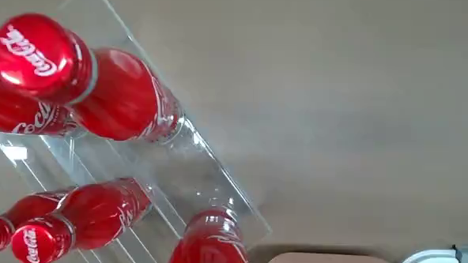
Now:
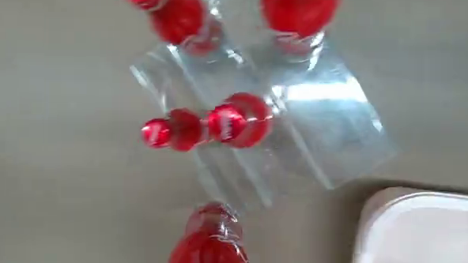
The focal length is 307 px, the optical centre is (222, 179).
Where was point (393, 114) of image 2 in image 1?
[276, 181]
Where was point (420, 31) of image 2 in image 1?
[289, 104]
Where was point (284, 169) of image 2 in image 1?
[176, 242]
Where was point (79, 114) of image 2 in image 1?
out of view
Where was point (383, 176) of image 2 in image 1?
[274, 242]
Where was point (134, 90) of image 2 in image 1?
[0, 163]
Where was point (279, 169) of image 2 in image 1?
[170, 242]
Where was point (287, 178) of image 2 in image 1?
hidden
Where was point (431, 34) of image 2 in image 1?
[298, 107]
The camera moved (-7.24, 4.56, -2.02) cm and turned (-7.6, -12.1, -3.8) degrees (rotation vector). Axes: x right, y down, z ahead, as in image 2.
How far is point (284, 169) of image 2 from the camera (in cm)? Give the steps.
Same point in image 1: (176, 242)
Lens distortion: small
Corrected for the turn = (176, 242) rotated by (7.6, 12.1, 3.8) degrees = (239, 199)
Parallax in x = 239 - 284 = -45 px
Pixels from centre = 239 - 222 = 17 px
Depth = (focal length * move right - pixels from centre * move ahead) / parallax = (307 * (-7.24) - 17 * (-2.02)) / (-45) = (-2222.68 - (-34.34)) / (-45) = -2188.34 / (-45) = 48.6 cm
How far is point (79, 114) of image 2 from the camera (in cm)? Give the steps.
Same point in image 1: out of view, so can't triangulate
Depth ≈ 54.3 cm
